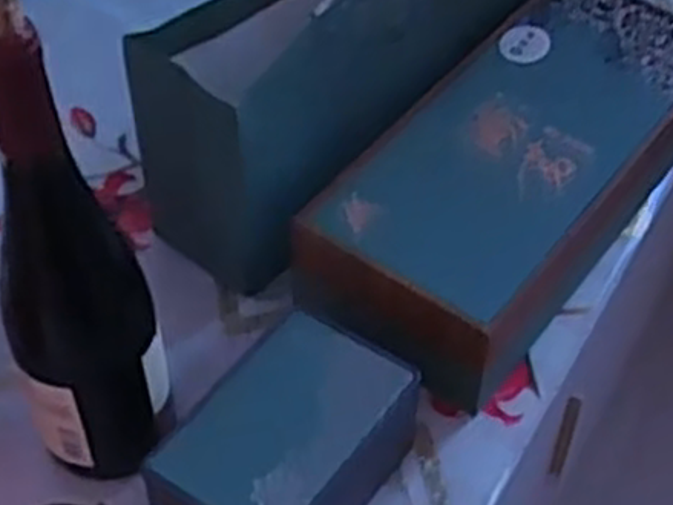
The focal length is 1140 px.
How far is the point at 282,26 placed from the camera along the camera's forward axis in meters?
0.724

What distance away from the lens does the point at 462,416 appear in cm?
72.9

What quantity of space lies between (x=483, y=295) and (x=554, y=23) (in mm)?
275

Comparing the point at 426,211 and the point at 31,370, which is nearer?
the point at 31,370

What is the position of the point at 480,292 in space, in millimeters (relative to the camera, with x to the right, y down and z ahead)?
(88, 24, 689)

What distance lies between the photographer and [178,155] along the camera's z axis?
2.417 feet

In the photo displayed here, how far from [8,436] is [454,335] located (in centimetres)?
27.8

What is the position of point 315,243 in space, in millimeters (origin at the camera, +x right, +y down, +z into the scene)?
(-13, -6, 734)

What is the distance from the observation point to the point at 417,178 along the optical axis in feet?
2.472

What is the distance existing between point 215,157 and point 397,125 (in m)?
0.155

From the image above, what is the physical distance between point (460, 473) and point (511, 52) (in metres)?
0.317

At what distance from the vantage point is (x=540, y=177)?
0.756m

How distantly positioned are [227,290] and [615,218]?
28.0 cm

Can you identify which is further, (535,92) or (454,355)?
(535,92)

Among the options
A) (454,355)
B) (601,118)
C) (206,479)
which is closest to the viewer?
(206,479)

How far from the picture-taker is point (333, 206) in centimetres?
73.5

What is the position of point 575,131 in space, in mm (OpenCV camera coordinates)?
(166, -84, 789)

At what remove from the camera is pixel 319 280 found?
747mm

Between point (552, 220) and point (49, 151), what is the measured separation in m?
0.327

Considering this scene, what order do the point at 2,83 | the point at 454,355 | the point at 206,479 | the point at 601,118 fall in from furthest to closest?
the point at 601,118 > the point at 454,355 > the point at 206,479 > the point at 2,83

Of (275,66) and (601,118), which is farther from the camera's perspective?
(601,118)

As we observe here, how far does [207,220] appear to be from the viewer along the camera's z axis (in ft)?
2.469

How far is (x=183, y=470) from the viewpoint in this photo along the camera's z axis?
622 millimetres
